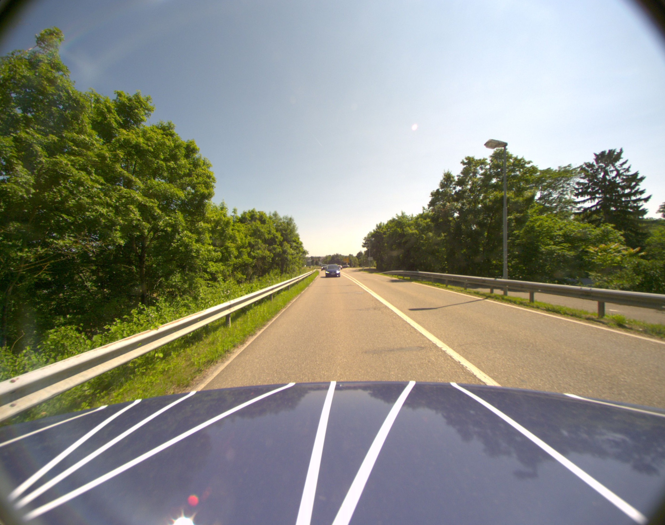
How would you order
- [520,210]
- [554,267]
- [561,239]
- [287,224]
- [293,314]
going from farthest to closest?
[287,224] > [520,210] > [561,239] > [554,267] > [293,314]

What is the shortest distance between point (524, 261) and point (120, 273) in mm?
22048

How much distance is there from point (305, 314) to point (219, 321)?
10.4 ft

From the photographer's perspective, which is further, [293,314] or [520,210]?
[520,210]

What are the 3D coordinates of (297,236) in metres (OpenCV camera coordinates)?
(-5.45, -4.31, 34.95)

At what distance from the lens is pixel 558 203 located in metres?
42.8

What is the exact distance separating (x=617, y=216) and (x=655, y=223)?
7.63 m

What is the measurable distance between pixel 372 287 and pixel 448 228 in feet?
31.0

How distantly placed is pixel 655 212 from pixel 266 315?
7040 centimetres

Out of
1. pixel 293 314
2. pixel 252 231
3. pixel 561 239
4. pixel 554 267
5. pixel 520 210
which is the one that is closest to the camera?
pixel 293 314

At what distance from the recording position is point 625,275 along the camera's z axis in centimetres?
1031

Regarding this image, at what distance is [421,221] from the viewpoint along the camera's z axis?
1280 inches

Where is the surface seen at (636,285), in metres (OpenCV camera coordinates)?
(12.52, 0.86, 9.68)

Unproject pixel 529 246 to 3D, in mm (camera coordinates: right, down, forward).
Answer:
(12192, -1126, 14570)

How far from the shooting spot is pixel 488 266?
17.9 m

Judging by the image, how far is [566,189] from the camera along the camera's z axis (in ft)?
136

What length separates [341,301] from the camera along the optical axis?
10.1 meters

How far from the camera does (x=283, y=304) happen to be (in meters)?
9.23

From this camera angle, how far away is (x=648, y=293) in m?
8.97

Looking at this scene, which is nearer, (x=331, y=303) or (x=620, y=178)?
(x=331, y=303)

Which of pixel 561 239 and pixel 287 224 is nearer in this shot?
pixel 561 239

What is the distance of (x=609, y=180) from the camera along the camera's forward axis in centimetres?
4038

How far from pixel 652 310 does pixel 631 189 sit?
55092 millimetres
